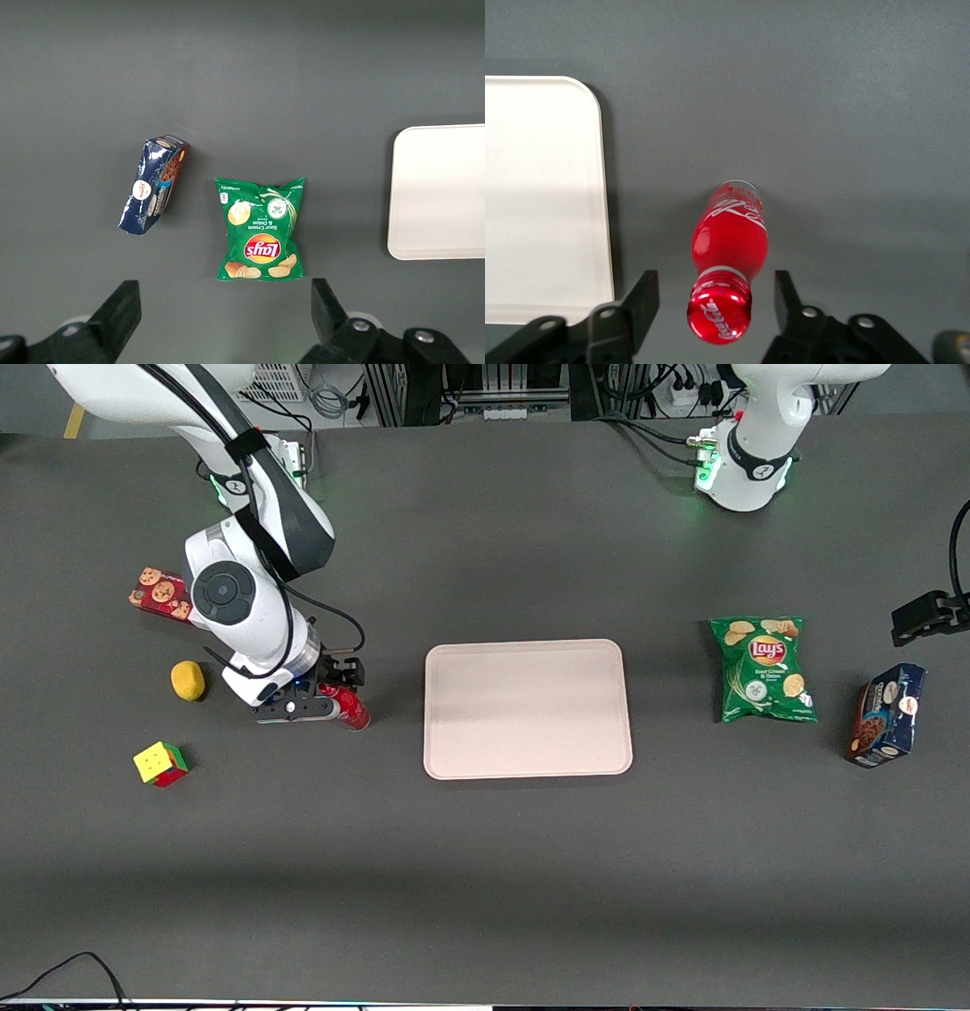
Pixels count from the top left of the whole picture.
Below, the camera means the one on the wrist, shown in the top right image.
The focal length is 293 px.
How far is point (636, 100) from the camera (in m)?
0.291
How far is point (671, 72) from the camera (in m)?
0.285
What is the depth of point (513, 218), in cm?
31.4
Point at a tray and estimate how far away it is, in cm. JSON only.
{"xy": [538, 196], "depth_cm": 30.9}
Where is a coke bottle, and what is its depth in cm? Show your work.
Pixel: (727, 250)
Endpoints: (692, 253), (760, 270)
Size in the image = sqrt((760 - 692)^2 + (270 - 253)^2) = 70 px
Real size: about 4.1 cm
Distance from the camera = focal length * real size / size in the image = 293 * 4.1 / 70 = 17.2 cm
